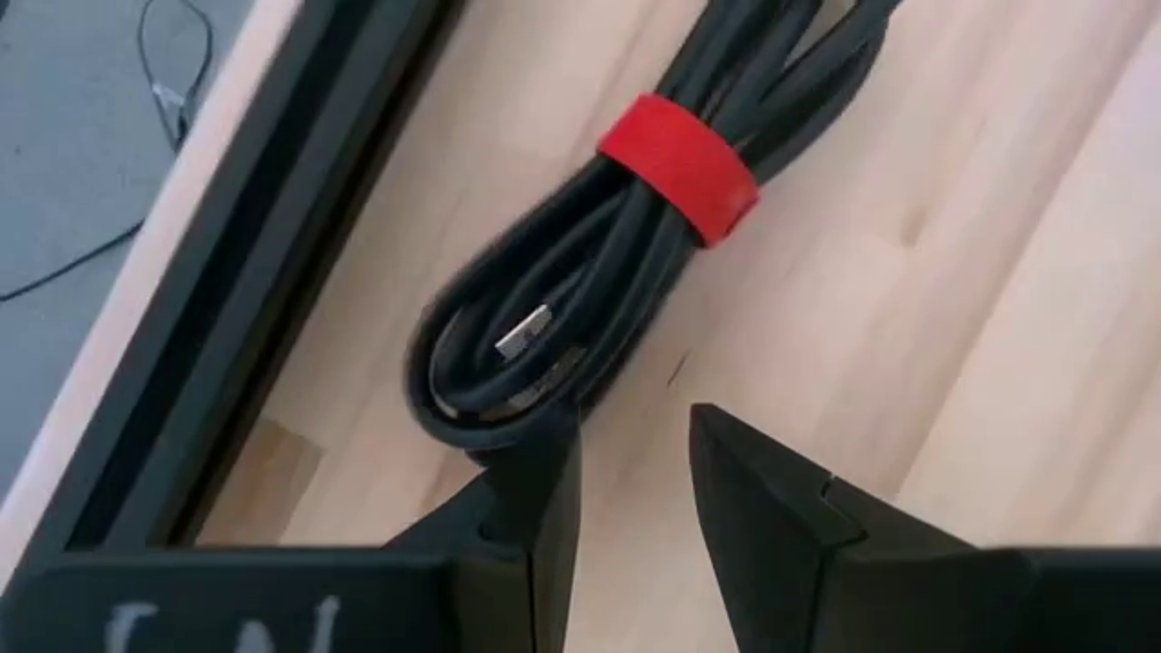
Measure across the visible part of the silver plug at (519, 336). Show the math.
True size ~ 1.2 cm
Edges: (502, 355), (549, 307)
Size in pixels = sqrt((549 - 502)**2 + (355 - 307)**2) = 67 px
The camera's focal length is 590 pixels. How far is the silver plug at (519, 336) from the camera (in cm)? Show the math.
Depth = focal length * true size / size in pixels = 590 * 1.2 / 67 = 10.6 cm
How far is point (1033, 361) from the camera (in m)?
0.118
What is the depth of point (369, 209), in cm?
11.6
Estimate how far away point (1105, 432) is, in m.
0.119
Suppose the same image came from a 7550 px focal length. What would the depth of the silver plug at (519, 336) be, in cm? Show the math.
Depth = focal length * true size / size in pixels = 7550 * 1.2 / 67 = 135.2 cm
